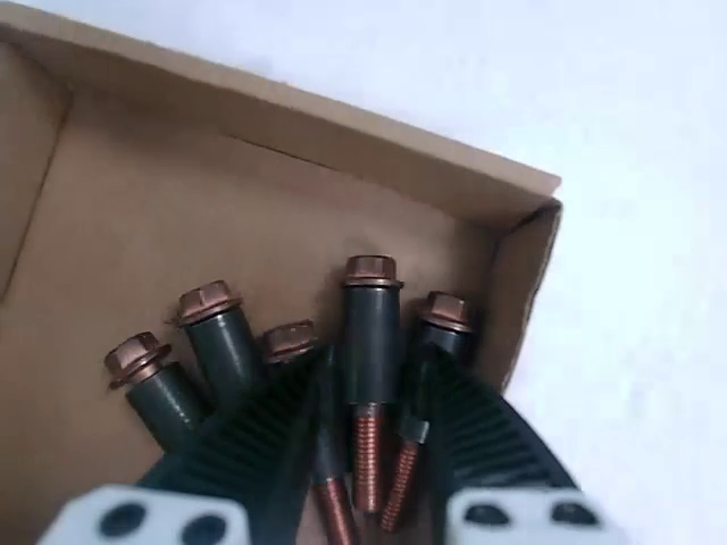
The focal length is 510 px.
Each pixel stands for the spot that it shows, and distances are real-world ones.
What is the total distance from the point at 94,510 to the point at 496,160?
0.356 feet

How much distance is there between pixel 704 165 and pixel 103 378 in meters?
0.208

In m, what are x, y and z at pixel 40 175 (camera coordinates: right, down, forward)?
(-0.106, -0.031, 0.163)

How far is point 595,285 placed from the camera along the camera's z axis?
0.169 m

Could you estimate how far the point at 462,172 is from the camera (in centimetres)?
13.0

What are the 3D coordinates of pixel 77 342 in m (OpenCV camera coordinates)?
(-0.095, 0.022, 0.164)

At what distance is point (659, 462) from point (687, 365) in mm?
33

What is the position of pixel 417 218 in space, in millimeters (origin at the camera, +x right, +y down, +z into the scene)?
(14, -18, 167)

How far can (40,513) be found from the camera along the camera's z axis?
163 millimetres

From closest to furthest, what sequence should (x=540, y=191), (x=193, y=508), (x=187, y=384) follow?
(x=193, y=508)
(x=540, y=191)
(x=187, y=384)

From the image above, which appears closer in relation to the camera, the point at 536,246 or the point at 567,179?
the point at 536,246

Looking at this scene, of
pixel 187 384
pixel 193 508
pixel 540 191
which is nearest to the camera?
pixel 193 508

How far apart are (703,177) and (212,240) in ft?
0.534

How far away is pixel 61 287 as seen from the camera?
0.165m

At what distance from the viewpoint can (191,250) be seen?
6.51 inches

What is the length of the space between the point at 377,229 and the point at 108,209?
0.087m

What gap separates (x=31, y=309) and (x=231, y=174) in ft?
0.253

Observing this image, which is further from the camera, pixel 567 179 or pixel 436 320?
pixel 567 179

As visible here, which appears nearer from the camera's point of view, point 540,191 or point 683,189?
point 540,191

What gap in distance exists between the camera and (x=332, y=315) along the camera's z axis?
0.543 ft

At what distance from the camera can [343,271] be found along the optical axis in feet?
0.545

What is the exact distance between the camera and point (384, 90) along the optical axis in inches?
6.66

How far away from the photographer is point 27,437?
164 millimetres
